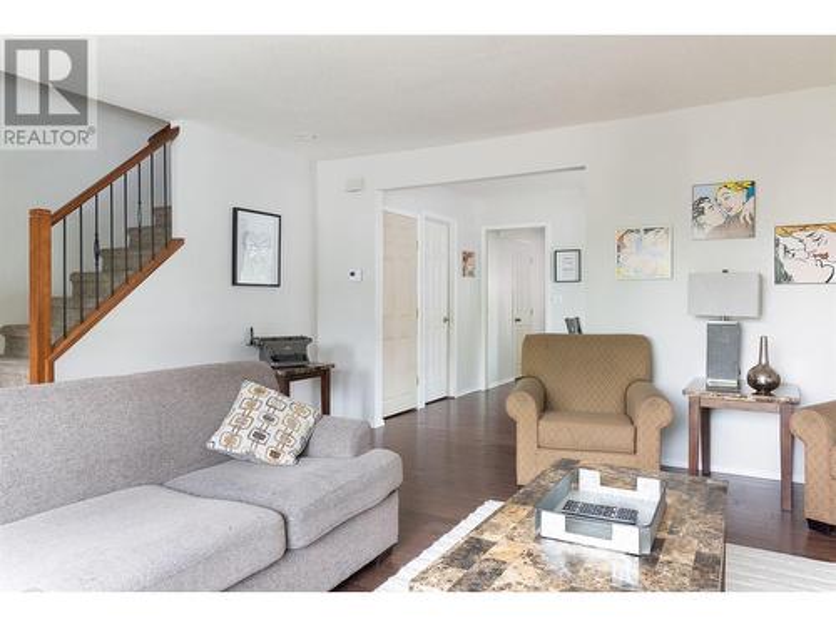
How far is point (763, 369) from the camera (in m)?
3.360
